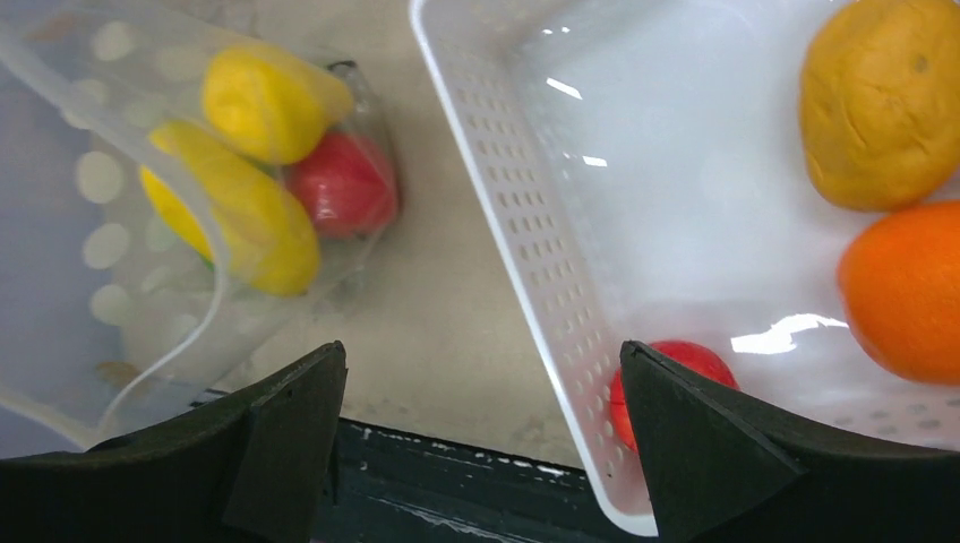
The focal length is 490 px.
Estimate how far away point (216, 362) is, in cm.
24.1
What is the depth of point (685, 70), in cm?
26.7
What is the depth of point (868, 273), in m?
0.20
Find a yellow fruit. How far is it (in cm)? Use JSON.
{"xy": [881, 67], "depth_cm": 18.2}
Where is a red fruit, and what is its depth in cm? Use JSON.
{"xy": [341, 183], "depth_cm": 30.7}
